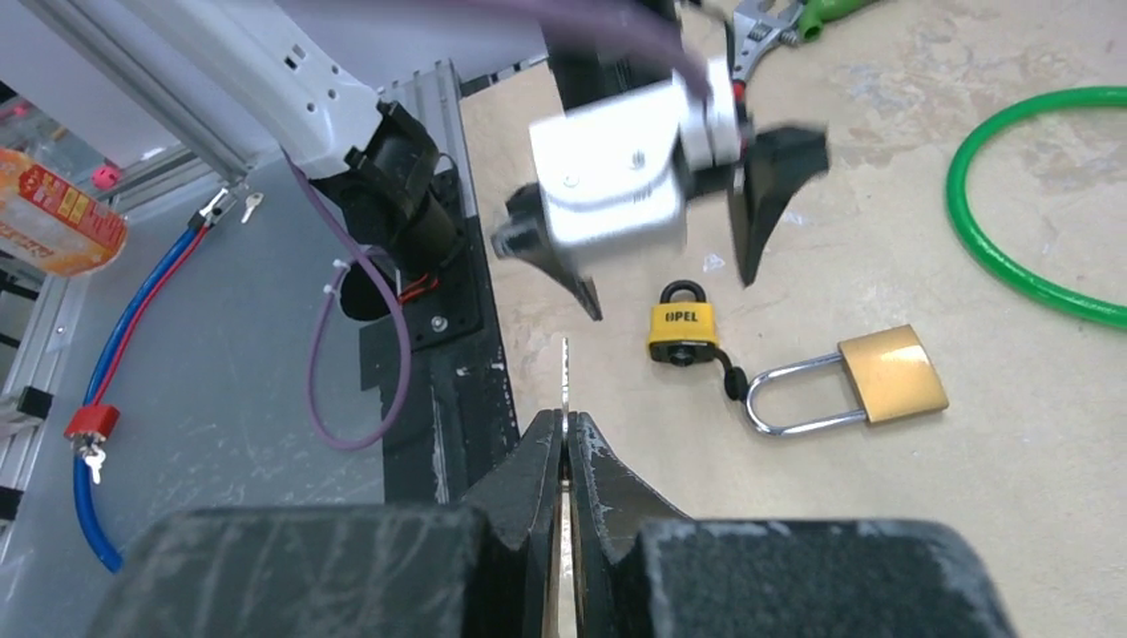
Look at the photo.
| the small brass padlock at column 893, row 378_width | 0.047 m |
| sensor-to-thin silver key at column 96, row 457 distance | 0.540 m |
